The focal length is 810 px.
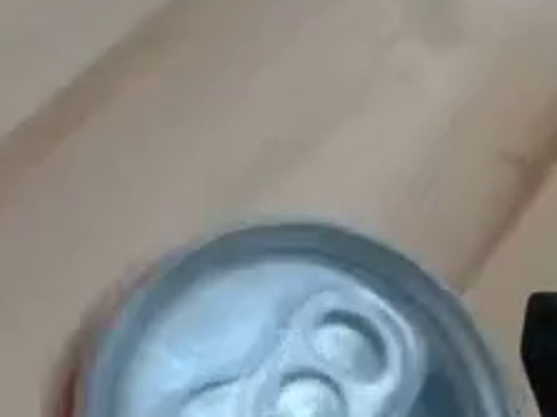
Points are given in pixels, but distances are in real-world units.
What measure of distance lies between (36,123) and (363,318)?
0.171m

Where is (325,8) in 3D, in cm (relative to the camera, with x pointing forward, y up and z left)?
(29.4, 7.2, -1.6)

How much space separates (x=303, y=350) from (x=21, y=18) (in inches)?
7.95

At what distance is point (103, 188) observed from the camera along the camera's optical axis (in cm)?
24.5

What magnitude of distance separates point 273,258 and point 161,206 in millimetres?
140

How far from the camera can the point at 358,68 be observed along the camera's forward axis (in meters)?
0.285

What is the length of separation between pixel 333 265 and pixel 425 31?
0.668 ft

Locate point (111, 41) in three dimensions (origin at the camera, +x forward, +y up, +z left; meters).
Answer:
(0.270, 0.057, 0.057)

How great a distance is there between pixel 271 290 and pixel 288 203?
0.148 meters

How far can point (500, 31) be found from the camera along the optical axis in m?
0.305

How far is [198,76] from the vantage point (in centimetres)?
27.0

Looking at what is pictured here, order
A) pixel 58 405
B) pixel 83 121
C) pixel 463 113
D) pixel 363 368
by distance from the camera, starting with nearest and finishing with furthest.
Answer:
pixel 363 368
pixel 58 405
pixel 83 121
pixel 463 113

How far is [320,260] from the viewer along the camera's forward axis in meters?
0.113

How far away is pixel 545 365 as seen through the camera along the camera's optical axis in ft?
0.350

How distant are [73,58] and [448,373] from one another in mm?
192

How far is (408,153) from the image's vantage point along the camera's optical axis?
10.74 inches

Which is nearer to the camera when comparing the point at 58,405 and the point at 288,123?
the point at 58,405

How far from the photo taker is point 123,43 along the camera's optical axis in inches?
10.64

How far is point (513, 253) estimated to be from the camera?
26.4cm

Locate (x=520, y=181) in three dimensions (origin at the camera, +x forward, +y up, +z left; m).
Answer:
(0.277, 0.009, -0.079)

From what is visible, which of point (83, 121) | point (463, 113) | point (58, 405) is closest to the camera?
point (58, 405)

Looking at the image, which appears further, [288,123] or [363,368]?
[288,123]

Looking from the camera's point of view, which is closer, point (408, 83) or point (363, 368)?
point (363, 368)
